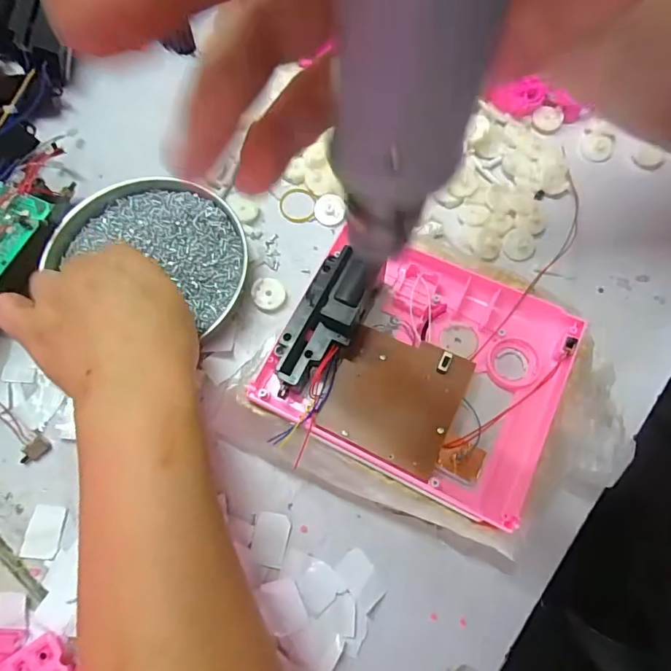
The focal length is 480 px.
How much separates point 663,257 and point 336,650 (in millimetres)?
343

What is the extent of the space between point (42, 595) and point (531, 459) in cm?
28.6

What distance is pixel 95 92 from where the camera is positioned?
0.398m

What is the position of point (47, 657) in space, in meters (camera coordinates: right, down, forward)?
(-0.146, 0.163, 0.242)

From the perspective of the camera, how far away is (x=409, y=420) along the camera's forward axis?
0.900 ft

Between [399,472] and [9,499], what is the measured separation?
0.788ft

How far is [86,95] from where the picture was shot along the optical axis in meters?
0.396

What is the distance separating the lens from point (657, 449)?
33.1 centimetres

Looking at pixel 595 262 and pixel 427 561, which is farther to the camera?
pixel 595 262

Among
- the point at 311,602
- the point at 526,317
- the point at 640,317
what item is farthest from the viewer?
the point at 640,317

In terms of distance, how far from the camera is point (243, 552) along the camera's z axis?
28.0 cm

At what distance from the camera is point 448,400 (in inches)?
10.87

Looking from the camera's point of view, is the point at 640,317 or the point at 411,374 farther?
the point at 640,317

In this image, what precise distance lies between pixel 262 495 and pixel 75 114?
34.3cm

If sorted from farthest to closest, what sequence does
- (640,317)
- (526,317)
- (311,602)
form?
1. (640,317)
2. (526,317)
3. (311,602)

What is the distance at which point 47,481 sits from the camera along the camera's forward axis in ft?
0.973

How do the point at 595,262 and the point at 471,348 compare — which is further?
the point at 595,262

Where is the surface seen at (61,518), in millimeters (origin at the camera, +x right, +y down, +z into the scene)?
(-167, 112, 290)

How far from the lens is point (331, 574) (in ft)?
0.919

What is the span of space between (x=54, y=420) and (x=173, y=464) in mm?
150

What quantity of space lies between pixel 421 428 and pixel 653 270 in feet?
0.721

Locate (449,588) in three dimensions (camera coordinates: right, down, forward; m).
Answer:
(0.067, 0.149, 0.280)

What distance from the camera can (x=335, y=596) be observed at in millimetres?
275
